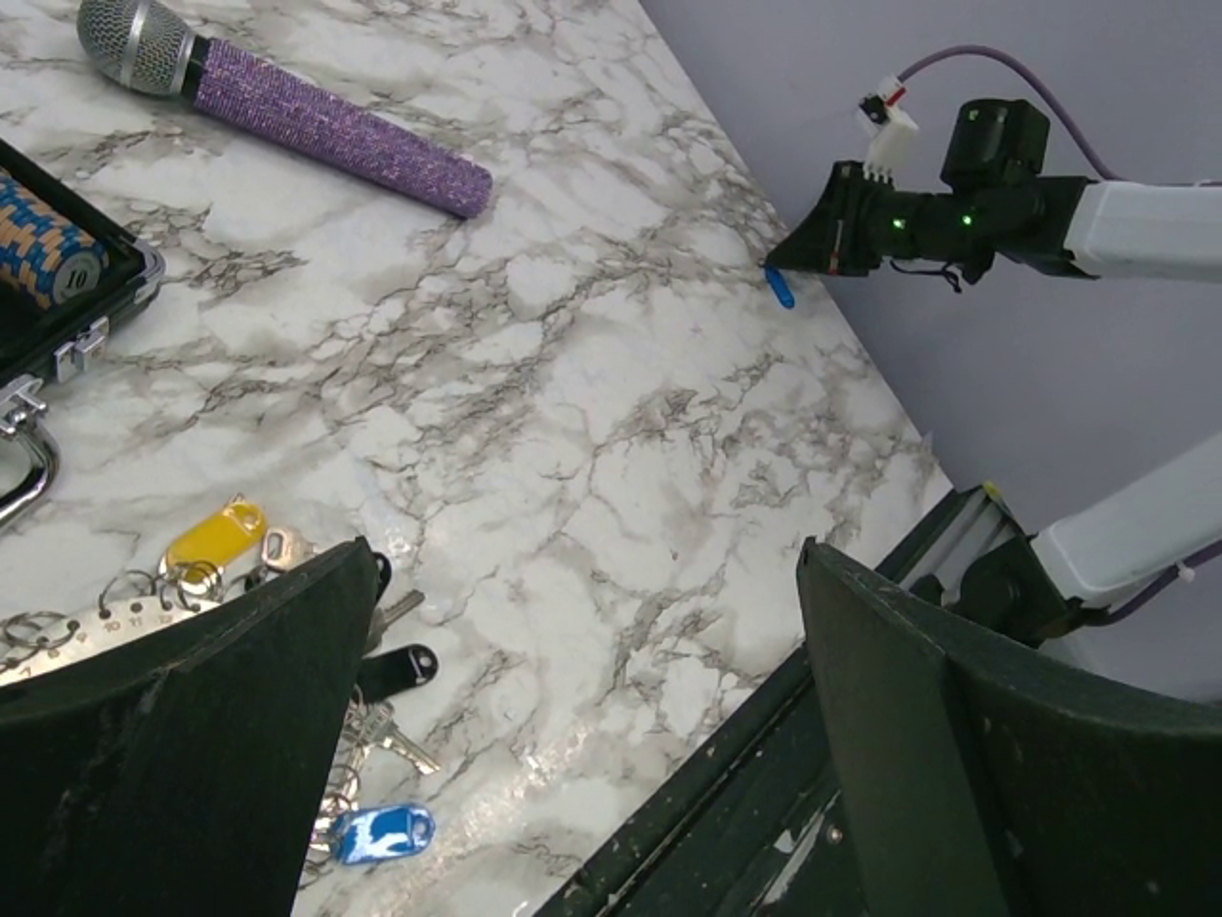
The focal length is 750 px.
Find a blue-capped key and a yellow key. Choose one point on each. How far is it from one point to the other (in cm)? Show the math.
Blue-capped key: pixel (392, 831), depth ≈ 33.8 cm
Yellow key: pixel (210, 545), depth ≈ 34.5 cm
Difference across the image ≈ 15.6 cm
Depth difference = 34.5 − 33.8 = 0.7 cm
Total distance = √(difference across the image² + depth difference²) = √(15.6² + 0.7²) = 15.6 cm
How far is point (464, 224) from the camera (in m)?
0.54
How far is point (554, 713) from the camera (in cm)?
41.7
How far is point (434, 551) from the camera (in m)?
0.42
